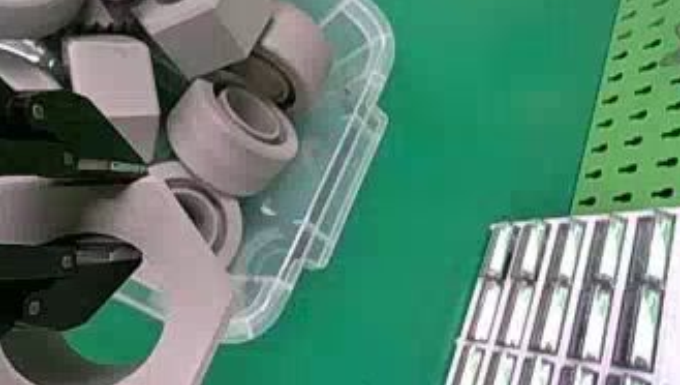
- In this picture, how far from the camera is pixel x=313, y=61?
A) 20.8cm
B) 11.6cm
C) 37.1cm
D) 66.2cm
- C) 37.1cm
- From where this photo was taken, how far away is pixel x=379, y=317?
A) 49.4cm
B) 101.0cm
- A) 49.4cm
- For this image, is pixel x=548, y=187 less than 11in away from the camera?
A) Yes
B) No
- B) No
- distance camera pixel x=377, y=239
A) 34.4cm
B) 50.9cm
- B) 50.9cm
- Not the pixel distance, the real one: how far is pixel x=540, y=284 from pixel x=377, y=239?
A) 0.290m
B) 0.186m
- B) 0.186m
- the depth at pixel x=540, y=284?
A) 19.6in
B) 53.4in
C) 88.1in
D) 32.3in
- A) 19.6in
